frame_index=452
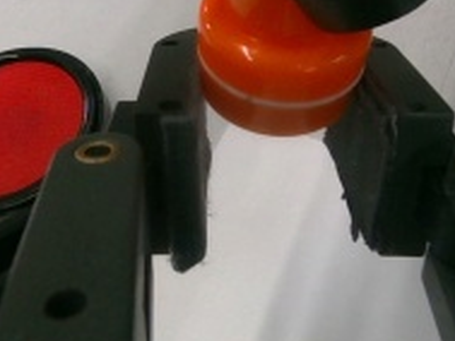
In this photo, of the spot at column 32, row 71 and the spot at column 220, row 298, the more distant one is the spot at column 32, row 71.
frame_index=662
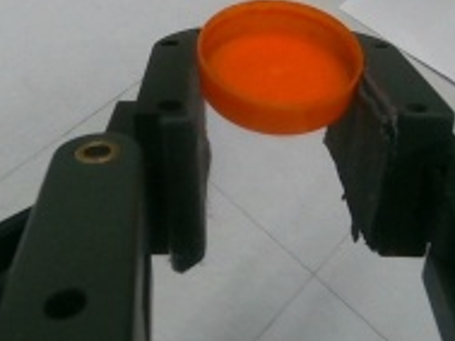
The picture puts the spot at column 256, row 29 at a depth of 0.102 meters.
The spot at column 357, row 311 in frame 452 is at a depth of 0.156 meters.
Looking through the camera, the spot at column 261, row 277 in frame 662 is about 0.160 meters away.
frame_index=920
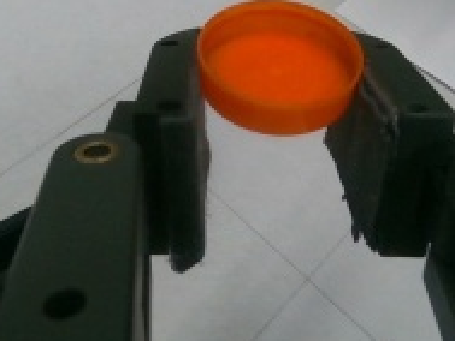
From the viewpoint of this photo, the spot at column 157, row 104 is 0.084 meters away.
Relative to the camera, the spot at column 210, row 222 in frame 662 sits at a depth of 0.169 meters.
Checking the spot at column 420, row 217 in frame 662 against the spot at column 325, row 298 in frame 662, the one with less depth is the spot at column 420, row 217 in frame 662.
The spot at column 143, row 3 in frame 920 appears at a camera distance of 0.212 meters.
